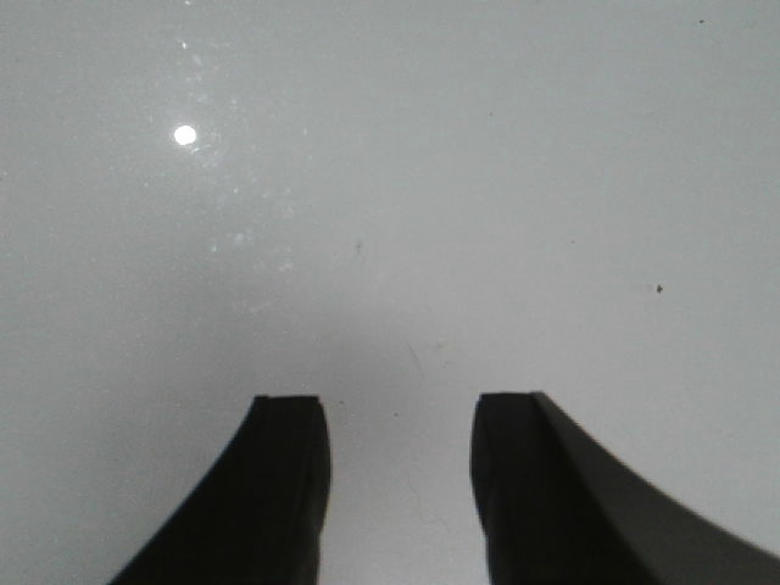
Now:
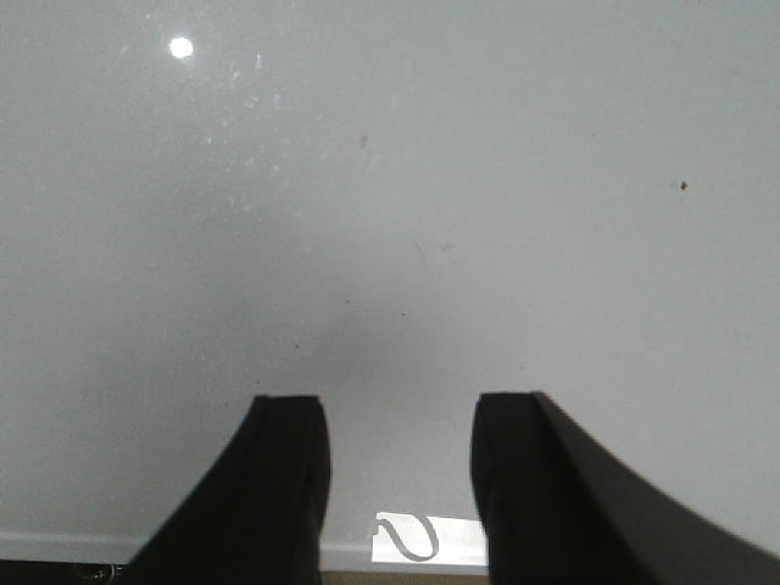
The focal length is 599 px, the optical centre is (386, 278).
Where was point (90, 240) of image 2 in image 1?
[95, 343]
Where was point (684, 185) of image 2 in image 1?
[659, 289]
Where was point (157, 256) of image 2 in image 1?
[159, 358]
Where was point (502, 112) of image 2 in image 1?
[487, 220]
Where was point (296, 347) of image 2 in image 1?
hidden
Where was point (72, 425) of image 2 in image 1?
[67, 530]
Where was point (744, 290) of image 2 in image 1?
[722, 390]
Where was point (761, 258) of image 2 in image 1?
[737, 359]
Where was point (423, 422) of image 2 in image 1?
[415, 524]
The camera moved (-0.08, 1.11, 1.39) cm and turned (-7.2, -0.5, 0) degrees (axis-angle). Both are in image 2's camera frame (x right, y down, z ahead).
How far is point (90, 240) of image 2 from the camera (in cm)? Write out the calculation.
Match in image 1: (95, 343)
Lens distortion: small
Corrected for the turn = (95, 343) rotated by (7.2, 0.5, 0) degrees = (103, 267)
Disparity in y = 267 - 240 = 27 px
Pixels from centre = 267 - 278 = -11 px
Depth = (focal length * move down - pixels from centre * move ahead) / disparity = (599 * 1.11 - (-11) * 1.39) / 27 = (664.89 - (-15.29)) / 27 = 680.18 / 27 = 25.2 cm
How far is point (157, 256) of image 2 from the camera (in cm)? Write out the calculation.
Match in image 1: (159, 358)
Lens distortion: small
Corrected for the turn = (159, 358) rotated by (7.2, 0.5, 0) degrees = (167, 282)
Disparity in y = 282 - 256 = 26 px
Pixels from centre = 282 - 278 = 4 px
Depth = (focal length * move down - pixels from centre * move ahead) / disparity = (599 * 1.11 - 4 * 1.39) / 26 = (664.89 - 5.56) / 26 = 659.33 / 26 = 25.4 cm
